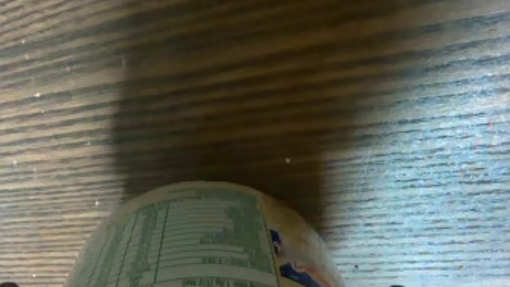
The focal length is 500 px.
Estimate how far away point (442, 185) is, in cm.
11.5
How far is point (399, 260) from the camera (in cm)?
13.2
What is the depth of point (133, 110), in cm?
12.4
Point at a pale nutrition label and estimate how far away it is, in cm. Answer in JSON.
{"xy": [187, 246], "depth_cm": 8.7}
